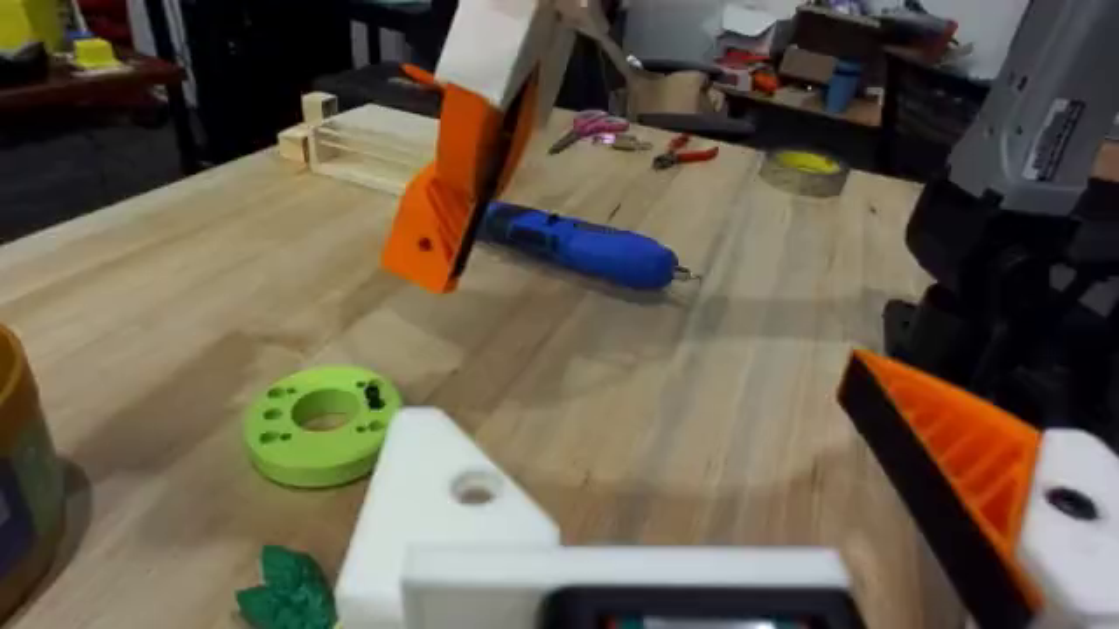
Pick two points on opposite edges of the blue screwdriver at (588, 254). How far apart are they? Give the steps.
Physical size: about 4.2 cm
Edge pixels: (583, 273), (597, 226)
Size in the image = sqrt((597 - 583)^2 + (273 - 226)^2) = 49 px
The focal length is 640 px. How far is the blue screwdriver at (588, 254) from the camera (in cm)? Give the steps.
Distance = focal length * physical size / size in the image = 640 * 4.2 / 49 = 54.9 cm
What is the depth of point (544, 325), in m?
0.50
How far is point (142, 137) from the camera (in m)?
3.06
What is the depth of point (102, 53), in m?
1.35
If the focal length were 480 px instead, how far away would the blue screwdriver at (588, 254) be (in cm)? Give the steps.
Distance = focal length * physical size / size in the image = 480 * 4.2 / 49 = 41.1 cm
